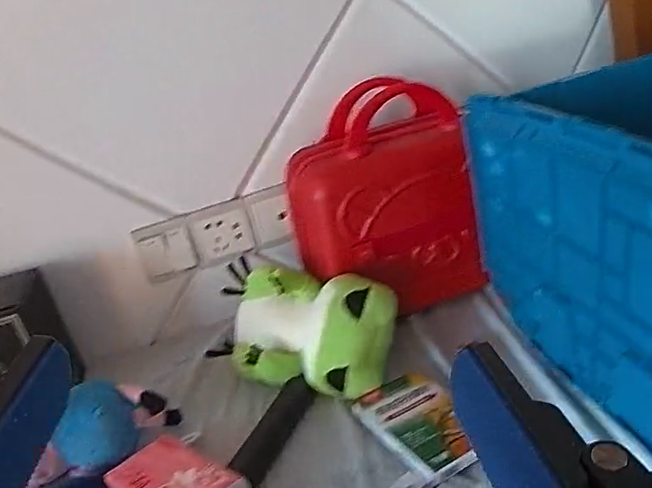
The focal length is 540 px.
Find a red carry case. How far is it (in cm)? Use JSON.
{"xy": [379, 210], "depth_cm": 60.9}
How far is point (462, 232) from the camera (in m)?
0.632
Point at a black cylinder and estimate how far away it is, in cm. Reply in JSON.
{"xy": [270, 433], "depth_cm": 52.3}
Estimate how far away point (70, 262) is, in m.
0.723
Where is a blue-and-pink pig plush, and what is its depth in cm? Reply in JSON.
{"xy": [95, 419], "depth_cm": 51.4}
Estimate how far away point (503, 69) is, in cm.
77.9
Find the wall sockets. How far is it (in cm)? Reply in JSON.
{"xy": [209, 232], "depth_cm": 74.3}
